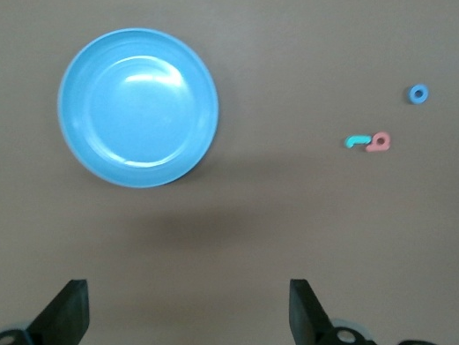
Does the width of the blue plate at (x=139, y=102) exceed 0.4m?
No
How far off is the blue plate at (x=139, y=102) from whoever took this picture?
About 44.3cm
